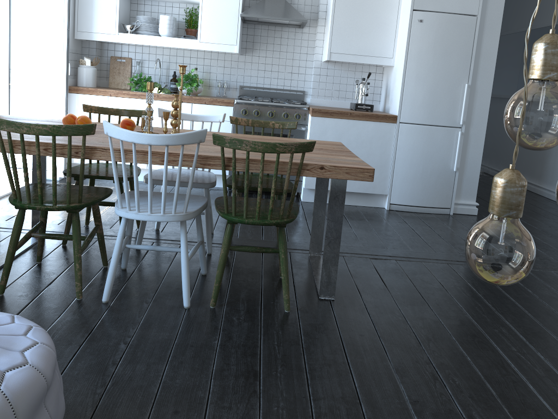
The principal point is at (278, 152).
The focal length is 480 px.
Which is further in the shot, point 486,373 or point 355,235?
point 355,235

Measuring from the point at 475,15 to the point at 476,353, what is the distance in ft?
10.3

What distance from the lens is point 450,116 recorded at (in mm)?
4332

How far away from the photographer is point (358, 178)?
87.3 inches

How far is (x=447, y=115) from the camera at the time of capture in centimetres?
433

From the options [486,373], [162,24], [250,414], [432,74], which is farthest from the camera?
[162,24]

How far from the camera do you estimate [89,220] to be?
3.27 m

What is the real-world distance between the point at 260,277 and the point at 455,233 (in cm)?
196

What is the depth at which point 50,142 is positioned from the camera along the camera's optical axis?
216 cm

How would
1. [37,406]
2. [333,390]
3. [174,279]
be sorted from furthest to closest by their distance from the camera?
1. [174,279]
2. [333,390]
3. [37,406]

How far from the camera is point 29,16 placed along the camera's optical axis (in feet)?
44.0

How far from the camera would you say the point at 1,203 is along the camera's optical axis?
3.61 metres

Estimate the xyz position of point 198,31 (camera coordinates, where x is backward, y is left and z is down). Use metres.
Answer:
(-4.63, 0.78, -1.16)

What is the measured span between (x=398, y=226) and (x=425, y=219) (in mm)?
427

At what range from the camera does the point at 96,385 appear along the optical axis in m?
1.63

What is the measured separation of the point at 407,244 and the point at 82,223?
2313 mm

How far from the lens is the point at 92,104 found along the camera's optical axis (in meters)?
4.58

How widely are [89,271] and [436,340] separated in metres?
1.77

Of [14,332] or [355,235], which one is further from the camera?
[355,235]

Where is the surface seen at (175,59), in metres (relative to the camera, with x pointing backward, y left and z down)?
(-5.04, 1.09, -0.97)

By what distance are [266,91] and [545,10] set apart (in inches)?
151

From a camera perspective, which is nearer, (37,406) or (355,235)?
(37,406)

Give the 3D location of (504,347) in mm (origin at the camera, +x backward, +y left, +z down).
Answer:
(-2123, -997, 864)
